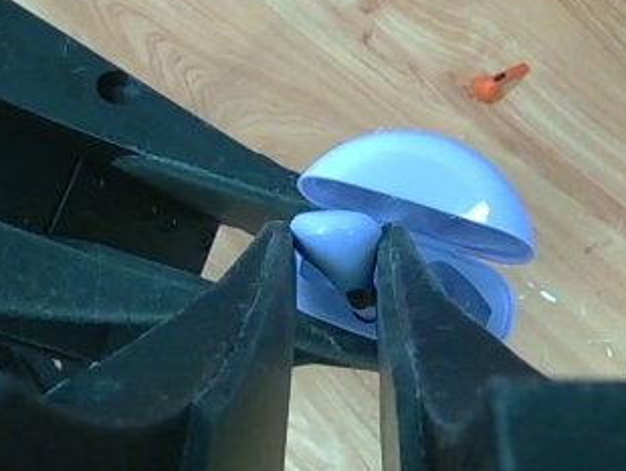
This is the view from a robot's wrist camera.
<question>What's farther from the viewpoint: the spot at pixel [122, 184] or the spot at pixel [322, 393]?
(A) the spot at pixel [322, 393]
(B) the spot at pixel [122, 184]</question>
<answer>A</answer>
<question>The spot at pixel [275, 73] nearer to the lens than the spot at pixel [332, 411]?
(A) Yes
(B) No</question>
<answer>B</answer>
<question>Need the farther of the spot at pixel [437, 290] and the spot at pixel [17, 91] from the camera.
(A) the spot at pixel [17, 91]
(B) the spot at pixel [437, 290]</question>
<answer>A</answer>
<question>What's the camera's distance to the spot at pixel [596, 314]?
(A) 11.5 cm
(B) 68.5 cm
(C) 20.8 cm
(D) 37.8 cm</question>
<answer>D</answer>
<question>Compute the norm of the vector from the spot at pixel [122, 184] to the spot at pixel [332, 411].
(A) 10.9 cm
(B) 22.8 cm
(C) 47.6 cm</question>
<answer>B</answer>
